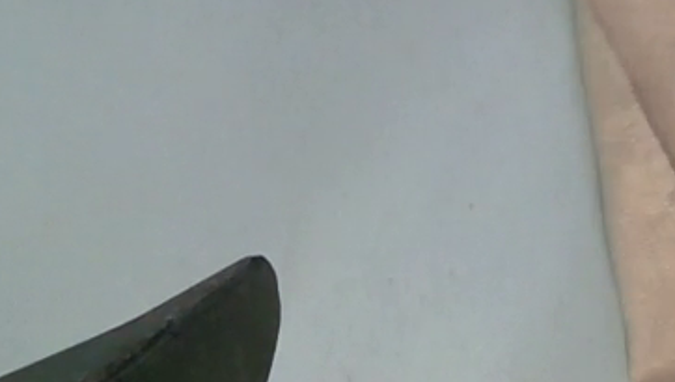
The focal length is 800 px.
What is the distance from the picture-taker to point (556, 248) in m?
0.288

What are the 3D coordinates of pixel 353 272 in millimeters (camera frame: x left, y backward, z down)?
(-6, -268, 27)

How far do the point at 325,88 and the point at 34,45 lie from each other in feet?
0.253

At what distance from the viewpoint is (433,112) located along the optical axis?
262mm

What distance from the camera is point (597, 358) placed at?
1.002 ft

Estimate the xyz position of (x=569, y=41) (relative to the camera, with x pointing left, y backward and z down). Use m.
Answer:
(-0.080, -0.269, -0.052)

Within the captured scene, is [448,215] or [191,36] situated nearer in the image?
[191,36]

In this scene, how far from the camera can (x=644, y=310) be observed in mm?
307

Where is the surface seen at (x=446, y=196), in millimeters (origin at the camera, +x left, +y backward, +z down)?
(-37, -270, 2)

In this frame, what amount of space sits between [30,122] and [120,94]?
0.076ft

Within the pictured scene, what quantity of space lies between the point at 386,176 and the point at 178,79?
70 millimetres

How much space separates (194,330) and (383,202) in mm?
149

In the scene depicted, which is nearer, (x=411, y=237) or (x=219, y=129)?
(x=219, y=129)

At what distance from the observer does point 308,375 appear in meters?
0.272

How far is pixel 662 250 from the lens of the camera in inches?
11.89

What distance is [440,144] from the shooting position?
265 millimetres

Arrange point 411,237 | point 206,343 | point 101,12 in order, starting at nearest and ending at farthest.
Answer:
1. point 206,343
2. point 101,12
3. point 411,237

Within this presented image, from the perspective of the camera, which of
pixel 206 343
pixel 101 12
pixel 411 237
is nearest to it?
pixel 206 343

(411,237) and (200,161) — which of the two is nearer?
(200,161)

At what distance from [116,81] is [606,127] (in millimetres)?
163

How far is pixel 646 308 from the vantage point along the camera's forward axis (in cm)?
30.6

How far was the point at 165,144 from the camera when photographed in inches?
9.55

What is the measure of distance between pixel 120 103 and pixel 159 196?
2.8 cm
